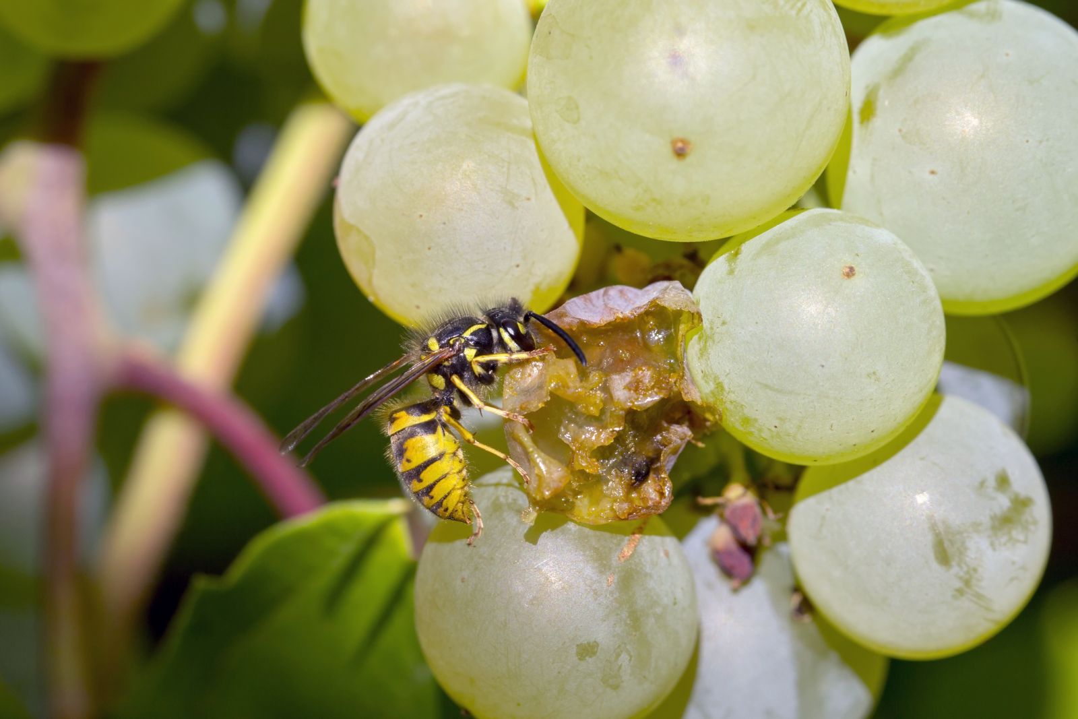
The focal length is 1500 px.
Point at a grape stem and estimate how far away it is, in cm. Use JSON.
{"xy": [215, 357], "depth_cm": 11.0}
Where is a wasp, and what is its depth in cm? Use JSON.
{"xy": [439, 413], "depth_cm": 8.8}
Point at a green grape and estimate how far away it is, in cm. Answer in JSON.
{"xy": [925, 534], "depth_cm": 7.7}
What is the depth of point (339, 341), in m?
0.121
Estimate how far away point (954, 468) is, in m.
0.077
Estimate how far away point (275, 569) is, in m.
0.092
